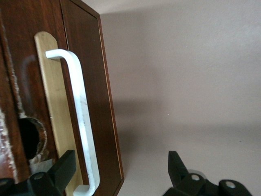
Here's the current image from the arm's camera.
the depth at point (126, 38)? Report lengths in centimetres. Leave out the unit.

29.4

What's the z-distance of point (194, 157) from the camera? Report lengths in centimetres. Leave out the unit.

29.2

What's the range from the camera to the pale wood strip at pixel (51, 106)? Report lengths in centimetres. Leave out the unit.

16.4

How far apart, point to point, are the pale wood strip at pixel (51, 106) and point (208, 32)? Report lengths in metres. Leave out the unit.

0.255

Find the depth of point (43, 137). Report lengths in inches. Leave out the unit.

6.2

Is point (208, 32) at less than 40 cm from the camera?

yes

